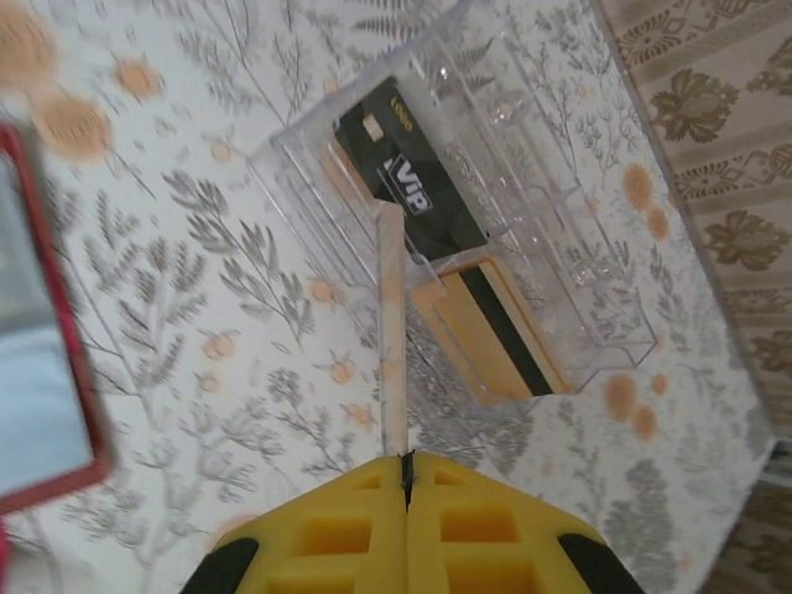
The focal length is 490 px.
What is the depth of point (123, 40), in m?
0.228
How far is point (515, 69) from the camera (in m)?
0.352
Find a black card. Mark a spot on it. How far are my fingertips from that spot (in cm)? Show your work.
Where the fingertips would meet: at (405, 480), depth: about 9.3 cm
Black card: at (386, 145), depth: about 23.4 cm
Forward = object depth - fingertip depth = 23.4 - 9.3 = 14.1 cm
Right of the fingertips: about -0.7 cm
Down from the fingertips: about -10.9 cm
Total distance = sqrt(forward^2 + right^2 + down^2) = sqrt(14.1^2 + (-0.7)^2 + (-10.9)^2) = 17.8 cm
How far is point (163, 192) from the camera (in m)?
0.234
